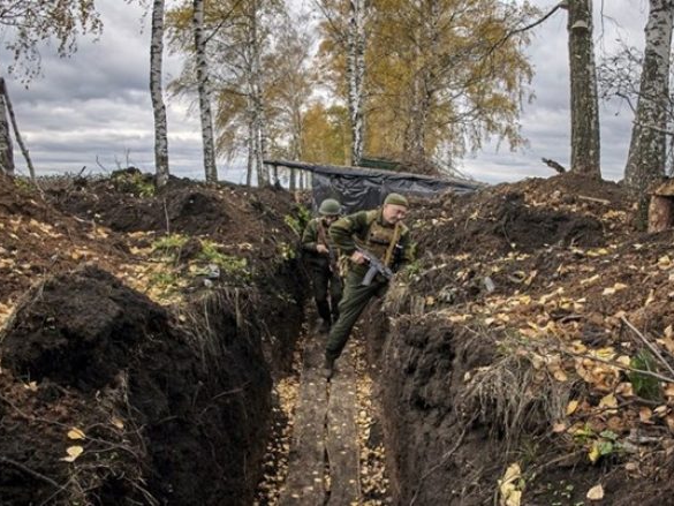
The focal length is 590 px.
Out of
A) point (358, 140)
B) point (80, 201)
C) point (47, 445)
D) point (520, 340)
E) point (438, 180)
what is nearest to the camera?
point (47, 445)

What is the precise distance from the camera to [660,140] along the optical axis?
715cm

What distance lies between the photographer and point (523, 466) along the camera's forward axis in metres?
3.07

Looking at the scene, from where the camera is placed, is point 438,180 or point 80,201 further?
point 438,180

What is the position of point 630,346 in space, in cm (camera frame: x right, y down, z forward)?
(178, 56, 349)

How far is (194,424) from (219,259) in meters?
2.81

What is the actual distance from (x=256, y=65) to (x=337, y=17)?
441cm

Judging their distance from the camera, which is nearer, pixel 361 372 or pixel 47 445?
pixel 47 445

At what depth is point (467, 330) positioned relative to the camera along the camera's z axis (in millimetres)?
4595

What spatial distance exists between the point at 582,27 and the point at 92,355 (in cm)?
811

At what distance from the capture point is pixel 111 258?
654cm

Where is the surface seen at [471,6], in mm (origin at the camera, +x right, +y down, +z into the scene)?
(5079, -9287, 22063)

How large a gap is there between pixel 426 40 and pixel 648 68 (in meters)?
16.8

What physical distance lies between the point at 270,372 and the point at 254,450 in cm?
143

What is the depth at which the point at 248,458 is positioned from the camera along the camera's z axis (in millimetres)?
5294

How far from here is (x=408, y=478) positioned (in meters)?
4.72

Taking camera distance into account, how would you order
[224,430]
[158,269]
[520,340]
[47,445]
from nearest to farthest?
[47,445] → [520,340] → [224,430] → [158,269]

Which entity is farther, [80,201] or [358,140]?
[358,140]

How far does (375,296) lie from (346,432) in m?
1.91

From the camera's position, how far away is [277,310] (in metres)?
8.12

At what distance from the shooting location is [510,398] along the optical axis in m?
3.40

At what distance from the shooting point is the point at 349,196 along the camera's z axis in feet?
51.4

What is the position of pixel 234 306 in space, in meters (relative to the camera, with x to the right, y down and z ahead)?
(-1.04, 0.54, 6.08)
